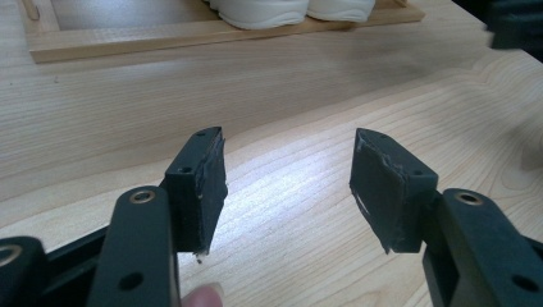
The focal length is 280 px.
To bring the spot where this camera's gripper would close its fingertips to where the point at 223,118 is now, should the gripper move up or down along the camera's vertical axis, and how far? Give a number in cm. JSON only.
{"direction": "up", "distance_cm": 2.7}

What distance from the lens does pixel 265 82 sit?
23.6 cm

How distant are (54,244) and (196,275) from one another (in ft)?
0.22

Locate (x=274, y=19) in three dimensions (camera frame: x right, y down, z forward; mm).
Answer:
(3, -117, 242)

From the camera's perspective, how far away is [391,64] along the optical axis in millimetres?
310

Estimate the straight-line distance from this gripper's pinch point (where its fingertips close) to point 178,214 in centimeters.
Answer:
5.1

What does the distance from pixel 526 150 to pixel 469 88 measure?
90mm

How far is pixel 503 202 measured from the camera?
225 millimetres

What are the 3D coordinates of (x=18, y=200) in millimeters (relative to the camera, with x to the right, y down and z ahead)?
(-124, 23, 135)

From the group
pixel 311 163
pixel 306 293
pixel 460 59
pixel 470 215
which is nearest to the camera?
pixel 470 215

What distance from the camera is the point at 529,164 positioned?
0.874 ft

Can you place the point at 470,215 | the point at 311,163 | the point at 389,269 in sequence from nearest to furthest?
1. the point at 470,215
2. the point at 389,269
3. the point at 311,163

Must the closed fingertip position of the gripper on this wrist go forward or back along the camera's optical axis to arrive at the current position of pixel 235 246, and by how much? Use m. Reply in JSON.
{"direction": "forward", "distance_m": 0.038}

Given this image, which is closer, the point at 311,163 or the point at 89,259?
the point at 89,259

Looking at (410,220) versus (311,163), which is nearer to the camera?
(410,220)

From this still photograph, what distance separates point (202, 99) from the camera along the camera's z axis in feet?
0.68

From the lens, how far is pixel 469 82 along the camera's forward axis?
0.33 metres

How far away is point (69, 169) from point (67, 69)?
8.3 cm

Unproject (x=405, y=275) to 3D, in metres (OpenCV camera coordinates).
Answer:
(0.080, 0.073, 0.165)

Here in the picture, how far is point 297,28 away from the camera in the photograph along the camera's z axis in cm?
29.0

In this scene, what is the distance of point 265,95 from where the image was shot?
0.23m

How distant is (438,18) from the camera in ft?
1.44

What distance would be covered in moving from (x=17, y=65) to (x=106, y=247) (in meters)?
0.20

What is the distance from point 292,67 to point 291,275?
7.20 inches

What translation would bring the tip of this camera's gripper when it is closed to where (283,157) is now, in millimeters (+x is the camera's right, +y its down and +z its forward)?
(-1, 1, 82)

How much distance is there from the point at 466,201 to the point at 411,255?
124mm

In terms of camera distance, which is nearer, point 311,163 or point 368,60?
point 311,163
